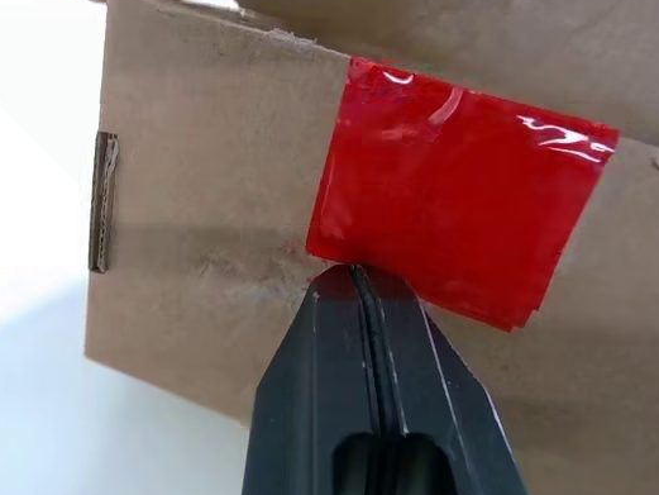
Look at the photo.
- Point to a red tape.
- (454, 208)
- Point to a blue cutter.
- Not in the image
